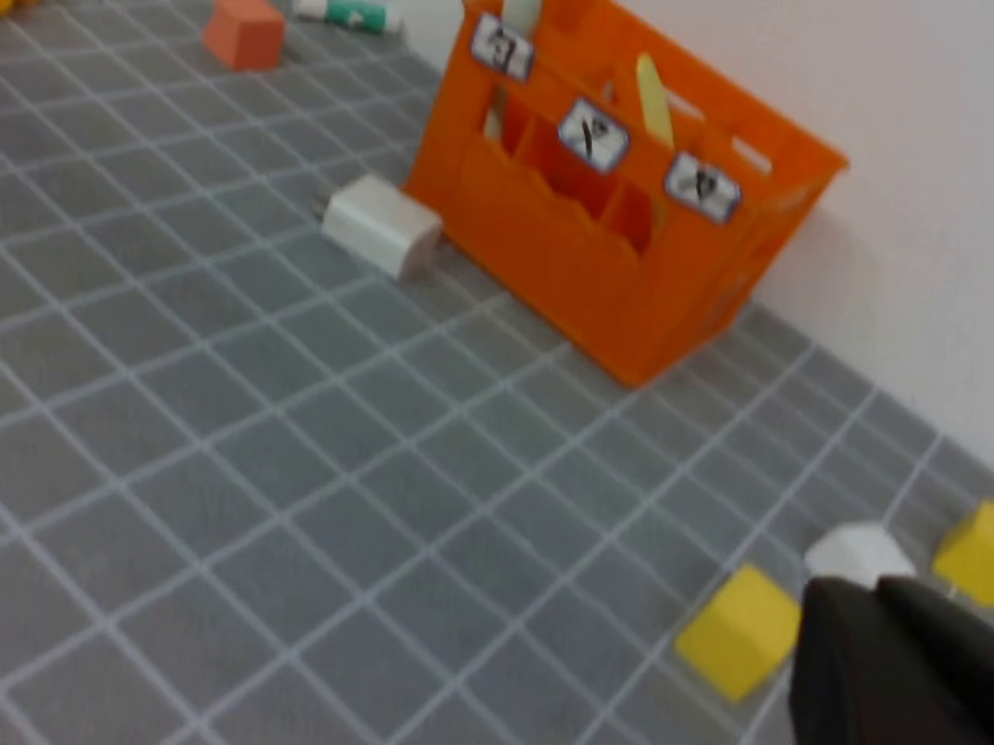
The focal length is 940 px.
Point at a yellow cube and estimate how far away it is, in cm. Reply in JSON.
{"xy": [743, 632], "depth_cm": 38.2}
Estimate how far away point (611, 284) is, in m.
0.520
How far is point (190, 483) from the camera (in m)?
0.375
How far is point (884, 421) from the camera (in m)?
0.609
